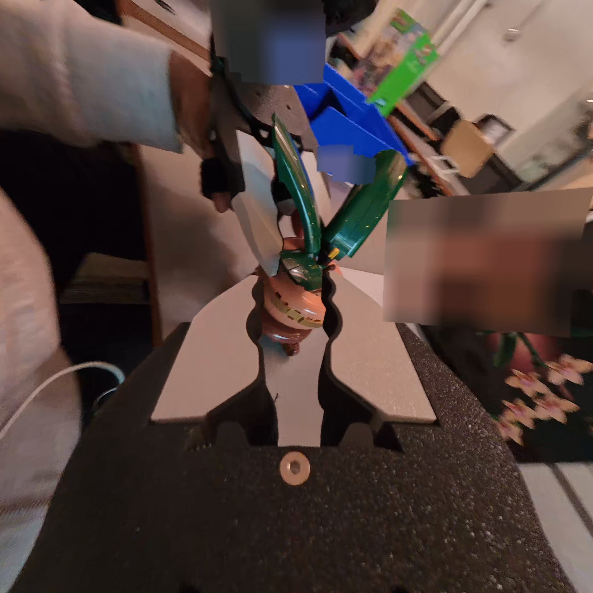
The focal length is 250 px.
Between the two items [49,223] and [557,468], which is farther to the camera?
[557,468]

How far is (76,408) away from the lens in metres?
0.181

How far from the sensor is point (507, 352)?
32.2 centimetres

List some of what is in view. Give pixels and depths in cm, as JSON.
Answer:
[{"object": "green box", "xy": [404, 64], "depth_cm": 72.0}]

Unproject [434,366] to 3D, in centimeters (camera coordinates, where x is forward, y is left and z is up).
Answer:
(7.6, -4.2, -2.1)

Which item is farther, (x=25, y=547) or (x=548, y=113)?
(x=548, y=113)

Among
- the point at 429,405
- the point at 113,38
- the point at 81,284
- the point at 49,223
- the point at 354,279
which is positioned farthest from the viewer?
the point at 81,284

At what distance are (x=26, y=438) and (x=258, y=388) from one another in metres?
0.160

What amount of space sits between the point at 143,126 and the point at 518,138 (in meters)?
5.383

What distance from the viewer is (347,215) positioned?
18.5cm

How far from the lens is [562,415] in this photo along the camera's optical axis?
28.2 cm

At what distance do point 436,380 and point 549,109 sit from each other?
5517 mm

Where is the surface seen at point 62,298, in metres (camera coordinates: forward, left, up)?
(0.726, 0.683, -0.006)

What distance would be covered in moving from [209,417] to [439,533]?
5.1cm

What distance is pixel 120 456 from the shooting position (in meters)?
0.054

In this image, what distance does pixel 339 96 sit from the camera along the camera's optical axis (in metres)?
0.571

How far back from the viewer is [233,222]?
0.285 m

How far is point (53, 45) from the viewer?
0.167 metres
